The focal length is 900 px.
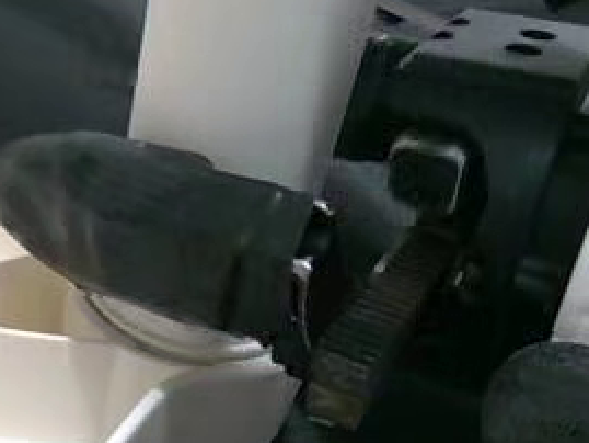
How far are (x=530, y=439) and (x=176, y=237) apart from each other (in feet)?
0.19

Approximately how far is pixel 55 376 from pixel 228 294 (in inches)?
2.04

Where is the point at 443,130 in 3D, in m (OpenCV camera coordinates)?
(0.023, -0.014, 0.147)

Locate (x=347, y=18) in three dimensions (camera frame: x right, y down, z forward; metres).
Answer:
(0.007, -0.029, 0.136)

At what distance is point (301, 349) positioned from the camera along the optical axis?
5.21 inches

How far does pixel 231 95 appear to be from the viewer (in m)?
0.14

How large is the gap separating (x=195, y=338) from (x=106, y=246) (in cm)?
3.0

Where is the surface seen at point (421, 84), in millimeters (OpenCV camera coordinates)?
(19, -21, 150)

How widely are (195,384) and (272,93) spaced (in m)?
0.05

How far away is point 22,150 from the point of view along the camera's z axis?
139 millimetres

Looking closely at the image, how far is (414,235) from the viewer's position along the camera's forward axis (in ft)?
0.48

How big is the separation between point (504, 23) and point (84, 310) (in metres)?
0.09

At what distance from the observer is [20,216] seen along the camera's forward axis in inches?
5.51

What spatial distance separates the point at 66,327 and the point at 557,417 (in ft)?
0.35

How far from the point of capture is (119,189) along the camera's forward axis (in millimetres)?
130

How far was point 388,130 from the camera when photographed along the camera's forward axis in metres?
0.15

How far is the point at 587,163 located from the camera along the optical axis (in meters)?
0.14

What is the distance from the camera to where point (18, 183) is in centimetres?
13.7
